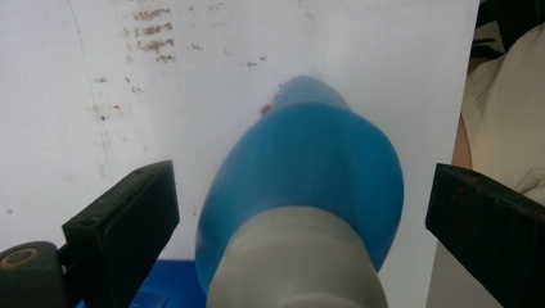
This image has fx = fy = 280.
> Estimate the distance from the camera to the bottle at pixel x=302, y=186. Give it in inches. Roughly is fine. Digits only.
2
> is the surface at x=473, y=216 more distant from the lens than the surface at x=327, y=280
yes
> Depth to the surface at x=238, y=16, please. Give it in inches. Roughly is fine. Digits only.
8
